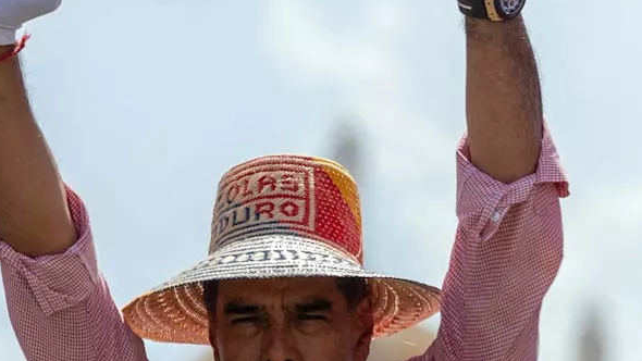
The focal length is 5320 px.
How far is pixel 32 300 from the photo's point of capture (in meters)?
9.79

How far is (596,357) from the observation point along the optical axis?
53125 mm

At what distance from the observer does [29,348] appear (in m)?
9.85

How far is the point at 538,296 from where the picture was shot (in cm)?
971

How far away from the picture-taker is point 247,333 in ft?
32.2

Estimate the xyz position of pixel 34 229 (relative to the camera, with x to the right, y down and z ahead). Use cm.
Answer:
(-53, 9, 975)

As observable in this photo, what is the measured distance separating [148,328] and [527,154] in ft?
3.33

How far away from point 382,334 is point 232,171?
1.50ft

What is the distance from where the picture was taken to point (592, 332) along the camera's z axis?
53809 mm

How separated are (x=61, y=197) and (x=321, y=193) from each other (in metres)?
0.55

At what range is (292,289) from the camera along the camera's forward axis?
32.2 ft

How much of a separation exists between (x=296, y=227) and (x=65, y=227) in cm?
45

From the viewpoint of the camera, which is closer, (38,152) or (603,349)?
(38,152)

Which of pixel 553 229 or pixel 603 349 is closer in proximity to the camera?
pixel 553 229

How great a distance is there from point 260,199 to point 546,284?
62 centimetres

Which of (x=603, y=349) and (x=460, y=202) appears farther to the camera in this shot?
(x=603, y=349)

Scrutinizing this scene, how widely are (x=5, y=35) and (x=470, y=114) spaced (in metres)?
0.85

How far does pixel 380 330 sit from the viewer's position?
33.7 ft

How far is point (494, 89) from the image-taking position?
31.4ft

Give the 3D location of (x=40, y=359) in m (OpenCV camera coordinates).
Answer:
(-0.52, 0.33, 9.83)

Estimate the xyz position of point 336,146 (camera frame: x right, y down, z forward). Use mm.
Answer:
(151, -328, 50938)
